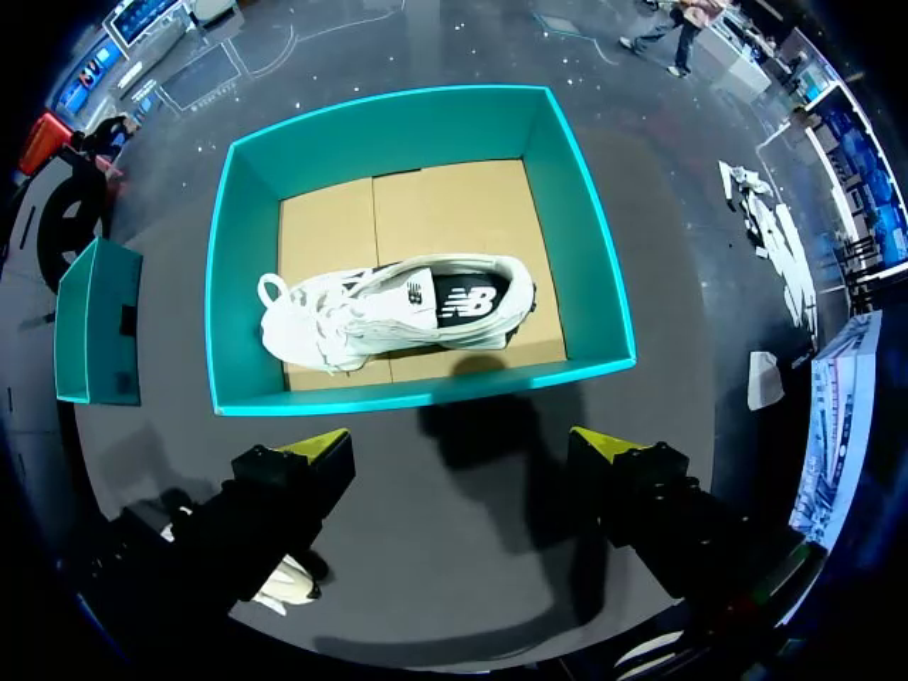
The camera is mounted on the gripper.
The white shoe is approximately 3.0 in in width.
